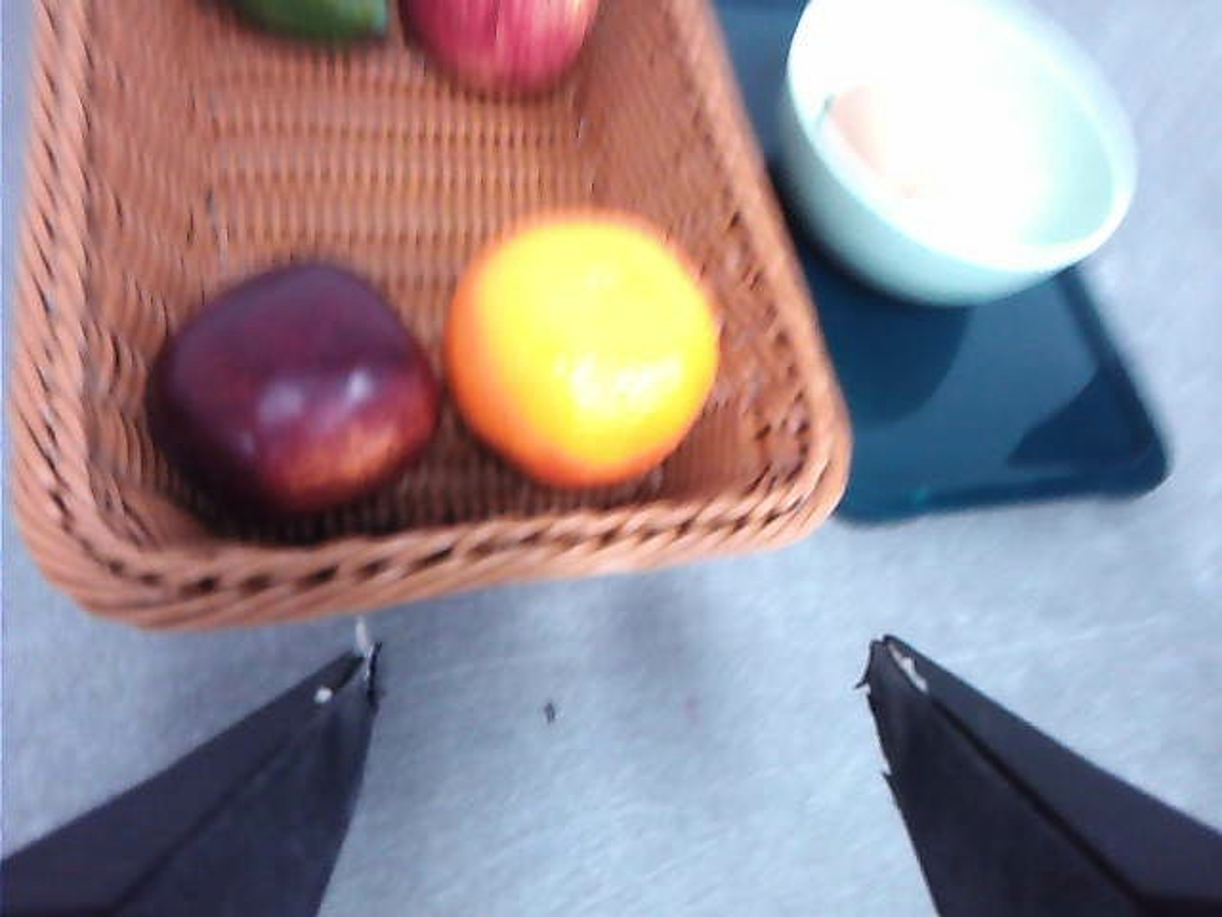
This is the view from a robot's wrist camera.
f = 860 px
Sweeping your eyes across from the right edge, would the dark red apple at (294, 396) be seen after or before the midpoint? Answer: after
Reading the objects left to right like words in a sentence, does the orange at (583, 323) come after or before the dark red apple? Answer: after
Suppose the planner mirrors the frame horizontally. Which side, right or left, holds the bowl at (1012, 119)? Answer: left
